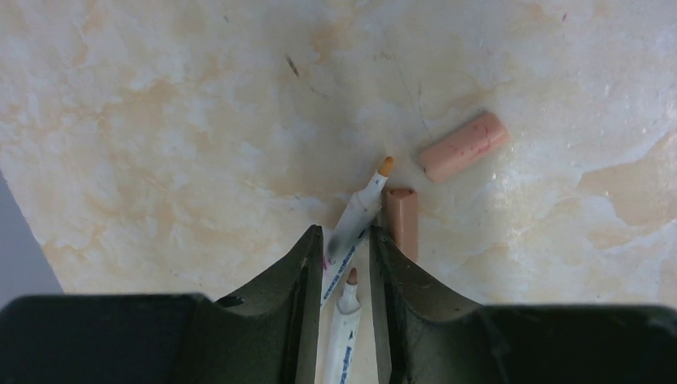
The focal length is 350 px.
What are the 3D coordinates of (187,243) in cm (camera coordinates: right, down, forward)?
(-8.0, 2.7, 18.9)

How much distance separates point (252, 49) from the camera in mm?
144

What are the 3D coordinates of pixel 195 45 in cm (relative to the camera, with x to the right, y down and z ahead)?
(-6.2, -6.3, 15.1)

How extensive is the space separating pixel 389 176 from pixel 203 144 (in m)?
0.089

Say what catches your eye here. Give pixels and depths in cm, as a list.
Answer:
- white pen (344, 330): 16.3 cm

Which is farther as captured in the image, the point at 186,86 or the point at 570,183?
the point at 186,86

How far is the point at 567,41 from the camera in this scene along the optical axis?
4.29 inches

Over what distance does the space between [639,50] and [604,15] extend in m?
0.015

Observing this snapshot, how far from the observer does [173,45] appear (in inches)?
6.09

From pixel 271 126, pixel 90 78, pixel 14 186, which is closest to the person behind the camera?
pixel 271 126

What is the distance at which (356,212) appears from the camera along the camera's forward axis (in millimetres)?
146

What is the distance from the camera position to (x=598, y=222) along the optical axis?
0.122 m

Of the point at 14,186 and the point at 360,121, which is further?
the point at 14,186

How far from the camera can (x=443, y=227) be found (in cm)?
14.1

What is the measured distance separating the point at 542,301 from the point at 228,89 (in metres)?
0.157

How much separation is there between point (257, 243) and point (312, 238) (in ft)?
0.186

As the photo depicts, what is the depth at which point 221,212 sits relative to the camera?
0.175 meters

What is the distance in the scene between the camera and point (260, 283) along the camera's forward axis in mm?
88
